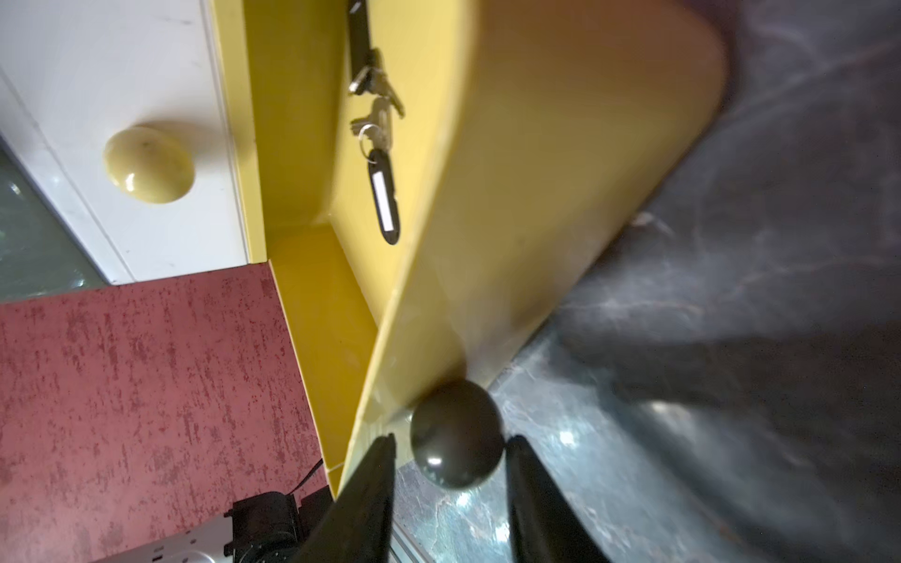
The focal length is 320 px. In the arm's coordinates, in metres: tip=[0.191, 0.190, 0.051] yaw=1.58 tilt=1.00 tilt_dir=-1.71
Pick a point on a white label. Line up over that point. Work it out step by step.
White label: pixel (377, 177)
Going straight down, the gripper lands at: (542, 401)
Error right in the image ≈ -0.105 m
Error up in the image ≈ 0.070 m
Image right, in the arm's axes = (cos(yaw), sin(yaw)) = (cos(1.58), sin(1.58)) = (-0.009, 1.000)
Image up, in the arm's axes = (-sin(yaw), cos(yaw)) = (-1.000, -0.009)
Move = error right * image right + error up * image up = -0.105 * (-0.009, 1.000) + 0.070 * (-1.000, -0.009) = (-0.069, -0.106) m
Target = tip + move = (0.191, 0.190) + (-0.069, -0.106) = (0.122, 0.084) m
Length of the move = sqrt((-0.069)^2 + (-0.106)^2) = 0.126 m
Lined up to begin with (within 0.02 m)? 0.126 >= 0.02, so no
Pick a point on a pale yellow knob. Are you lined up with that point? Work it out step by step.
Pale yellow knob: pixel (148, 163)
Going straight down, the gripper lands at: (542, 401)
Error right in the image ≈ -0.112 m
Error up in the image ≈ 0.077 m
Image right, in the arm's axes = (cos(yaw), sin(yaw)) = (cos(1.58), sin(1.58)) = (-0.009, 1.000)
Image up, in the arm's axes = (-sin(yaw), cos(yaw)) = (-1.000, -0.009)
Move = error right * image right + error up * image up = -0.112 * (-0.009, 1.000) + 0.077 * (-1.000, -0.009) = (-0.076, -0.113) m
Target = tip + move = (0.191, 0.190) + (-0.076, -0.113) = (0.115, 0.077) m
Length of the move = sqrt((-0.076)^2 + (-0.113)^2) = 0.136 m
Lined up (within 0.02 m)? 0.136 >= 0.02, so no
